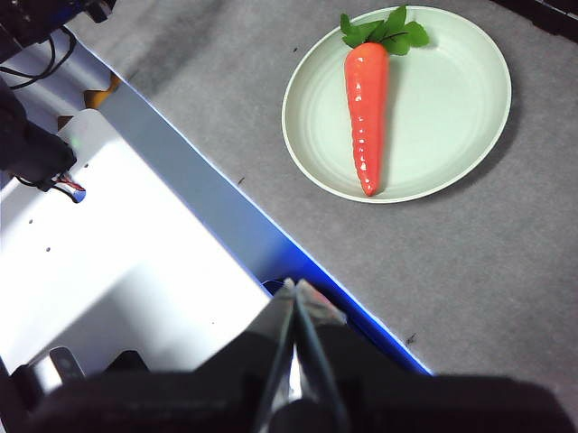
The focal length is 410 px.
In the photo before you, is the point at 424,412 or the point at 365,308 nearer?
the point at 424,412

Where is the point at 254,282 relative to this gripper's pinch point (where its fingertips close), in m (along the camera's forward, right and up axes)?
(0.241, -0.039, -0.037)

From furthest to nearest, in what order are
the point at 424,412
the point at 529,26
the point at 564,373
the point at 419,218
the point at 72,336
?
the point at 72,336, the point at 529,26, the point at 419,218, the point at 564,373, the point at 424,412

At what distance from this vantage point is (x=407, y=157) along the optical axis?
0.363 metres

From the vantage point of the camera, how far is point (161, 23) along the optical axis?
51.0cm

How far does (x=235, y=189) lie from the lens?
1.360ft

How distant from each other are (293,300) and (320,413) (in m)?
0.042

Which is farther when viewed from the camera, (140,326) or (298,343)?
(140,326)

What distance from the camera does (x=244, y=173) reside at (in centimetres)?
40.8

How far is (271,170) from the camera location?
402 millimetres

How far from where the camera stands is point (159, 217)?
1.396 ft

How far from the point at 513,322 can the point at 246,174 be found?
0.264m

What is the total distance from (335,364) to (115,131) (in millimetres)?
478

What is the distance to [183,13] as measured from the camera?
50.4cm

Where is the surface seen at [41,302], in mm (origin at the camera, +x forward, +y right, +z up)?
(436, -271, -93)

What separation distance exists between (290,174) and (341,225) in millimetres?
74

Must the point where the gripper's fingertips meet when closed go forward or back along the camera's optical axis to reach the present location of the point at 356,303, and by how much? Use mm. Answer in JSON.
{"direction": "forward", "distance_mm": 211}

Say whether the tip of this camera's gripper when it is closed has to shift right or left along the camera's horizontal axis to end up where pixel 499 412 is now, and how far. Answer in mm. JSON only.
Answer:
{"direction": "right", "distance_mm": 27}

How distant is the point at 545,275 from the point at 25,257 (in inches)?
20.28

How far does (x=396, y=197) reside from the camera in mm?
342

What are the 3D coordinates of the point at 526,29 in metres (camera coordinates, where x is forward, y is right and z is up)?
(0.369, 0.208, 0.169)

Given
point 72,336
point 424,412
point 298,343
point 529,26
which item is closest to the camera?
point 424,412

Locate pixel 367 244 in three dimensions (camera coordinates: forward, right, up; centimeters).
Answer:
(35.1, 6.1, -2.6)

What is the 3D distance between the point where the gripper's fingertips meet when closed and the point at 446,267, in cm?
22.8

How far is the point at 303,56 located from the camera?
43.3 cm

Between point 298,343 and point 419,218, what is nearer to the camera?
point 298,343
